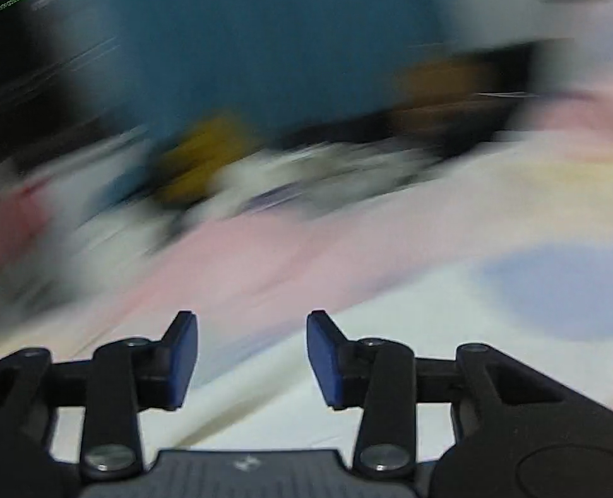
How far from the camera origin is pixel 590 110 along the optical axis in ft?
2.111

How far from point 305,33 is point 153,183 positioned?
0.796m

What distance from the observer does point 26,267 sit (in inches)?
53.60

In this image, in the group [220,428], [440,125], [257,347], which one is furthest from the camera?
[440,125]

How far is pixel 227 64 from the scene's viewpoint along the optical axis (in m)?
1.513

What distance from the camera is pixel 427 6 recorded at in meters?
1.719

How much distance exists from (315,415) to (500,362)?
245mm

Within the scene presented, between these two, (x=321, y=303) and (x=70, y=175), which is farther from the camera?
(x=70, y=175)

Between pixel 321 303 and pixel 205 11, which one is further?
pixel 205 11

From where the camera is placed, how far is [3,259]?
4.323 ft

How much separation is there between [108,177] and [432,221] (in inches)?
53.08

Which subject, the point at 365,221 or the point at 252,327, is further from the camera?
the point at 365,221

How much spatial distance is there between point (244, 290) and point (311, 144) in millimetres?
963

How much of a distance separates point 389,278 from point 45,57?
1666 millimetres

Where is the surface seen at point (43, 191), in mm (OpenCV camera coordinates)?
(-943, -199, 1490)

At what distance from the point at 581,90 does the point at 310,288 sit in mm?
594

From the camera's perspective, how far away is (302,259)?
1.706ft

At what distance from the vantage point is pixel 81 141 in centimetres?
156.5

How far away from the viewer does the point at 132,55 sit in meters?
1.378

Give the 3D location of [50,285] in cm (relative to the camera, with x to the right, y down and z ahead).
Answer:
(-85.6, 13.7, 141.1)

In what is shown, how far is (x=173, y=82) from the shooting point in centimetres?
145.5

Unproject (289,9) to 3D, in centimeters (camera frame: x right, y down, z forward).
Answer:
(-4.4, -86.1, 153.6)

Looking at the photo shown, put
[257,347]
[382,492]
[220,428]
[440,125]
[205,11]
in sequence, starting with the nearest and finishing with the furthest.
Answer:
[382,492] → [220,428] → [257,347] → [440,125] → [205,11]
